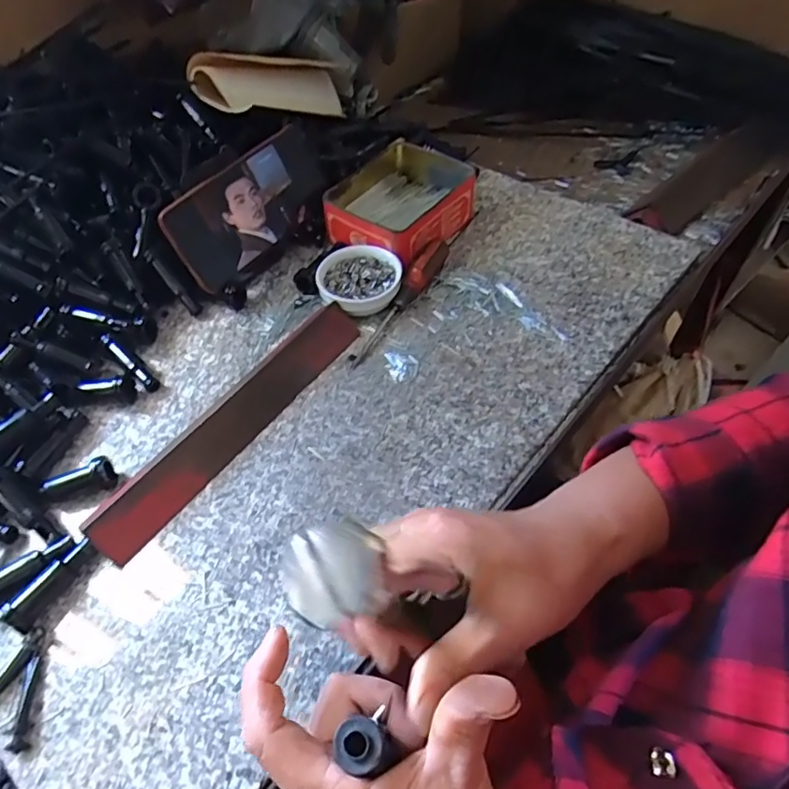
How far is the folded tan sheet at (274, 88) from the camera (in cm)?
59.2
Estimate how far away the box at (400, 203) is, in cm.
52.9
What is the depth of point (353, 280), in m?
0.470
